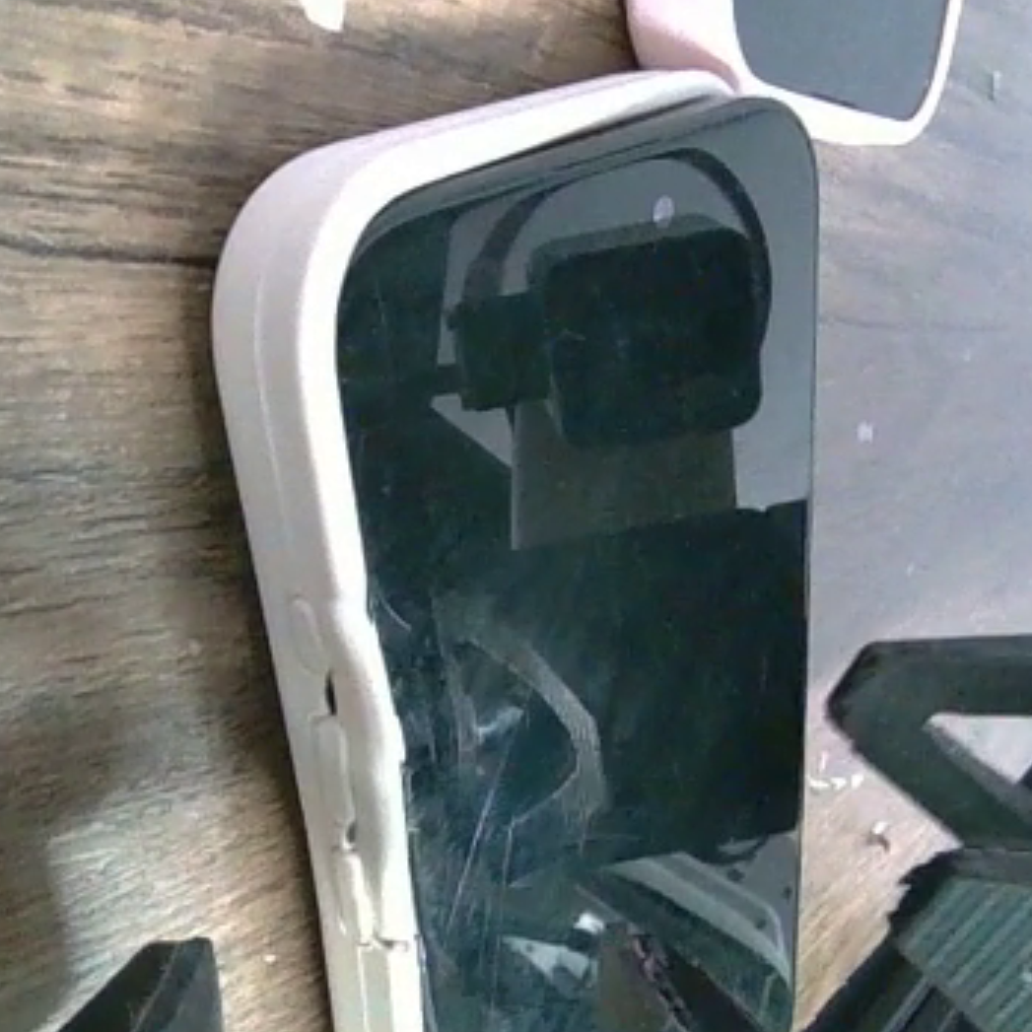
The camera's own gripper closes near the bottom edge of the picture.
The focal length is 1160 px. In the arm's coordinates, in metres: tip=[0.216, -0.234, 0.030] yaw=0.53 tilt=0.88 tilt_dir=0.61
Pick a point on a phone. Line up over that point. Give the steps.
Phone: at (518, 329)
Where the gripper would land: (215, 895)
Offset right in the picture ~ 0.025 m
Offset up in the picture ~ 0.051 m
Picture right, in the arm's axes = (cos(yaw), sin(yaw)) = (cos(0.53), sin(0.53)) = (0.863, 0.506)
Picture up, in the arm's axes = (-sin(yaw), cos(yaw)) = (-0.506, 0.863)
Move = offset right * picture right + offset up * picture up = 0.025 * (0.863, 0.506) + 0.051 * (-0.506, 0.863) = (-0.004, 0.057) m
New position = tip + move = (0.216, -0.234) + (-0.004, 0.057) = (0.212, -0.177) m
Distance to move = sqrt((-0.004)**2 + 0.057**2) = 0.057 m
Already lined up (within 0.02 m)? 0.057 >= 0.02, so no
